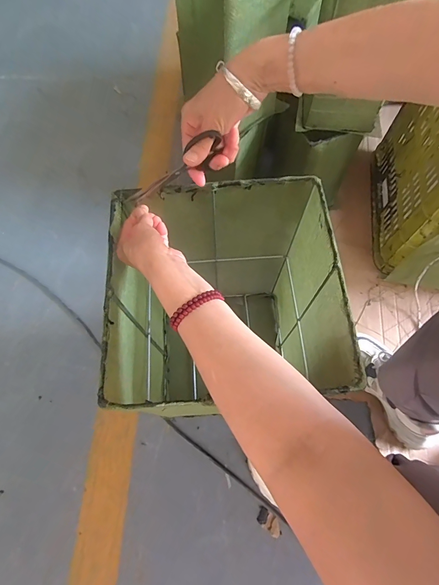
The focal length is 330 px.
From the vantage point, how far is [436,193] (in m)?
0.606

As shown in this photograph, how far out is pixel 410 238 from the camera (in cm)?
70.0

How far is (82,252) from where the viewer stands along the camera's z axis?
0.871 meters

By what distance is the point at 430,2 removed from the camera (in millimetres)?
242

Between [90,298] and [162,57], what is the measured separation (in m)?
0.851

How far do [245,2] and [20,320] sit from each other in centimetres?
79.3

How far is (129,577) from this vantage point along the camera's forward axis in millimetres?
610

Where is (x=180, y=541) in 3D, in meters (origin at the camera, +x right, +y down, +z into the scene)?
(-0.074, 0.475, 0.623)

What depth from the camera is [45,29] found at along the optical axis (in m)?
1.217

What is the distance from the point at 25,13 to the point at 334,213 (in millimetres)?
1420

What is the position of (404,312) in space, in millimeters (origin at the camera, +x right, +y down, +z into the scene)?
(443, 48, 787)

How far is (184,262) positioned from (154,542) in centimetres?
57.5

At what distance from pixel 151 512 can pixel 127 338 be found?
40.8 centimetres

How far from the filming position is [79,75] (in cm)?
114.1

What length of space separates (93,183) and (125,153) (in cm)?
14.5

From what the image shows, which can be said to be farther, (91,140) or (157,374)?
(91,140)

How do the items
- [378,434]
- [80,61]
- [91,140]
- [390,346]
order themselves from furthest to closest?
[80,61]
[91,140]
[390,346]
[378,434]

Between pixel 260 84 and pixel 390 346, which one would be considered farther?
pixel 390 346

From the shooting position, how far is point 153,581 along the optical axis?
0.599 m

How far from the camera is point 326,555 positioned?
0.203 meters

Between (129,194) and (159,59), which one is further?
(159,59)

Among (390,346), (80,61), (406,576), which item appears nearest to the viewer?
(406,576)

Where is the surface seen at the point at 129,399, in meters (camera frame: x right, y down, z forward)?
(-0.117, 0.139, 0.425)
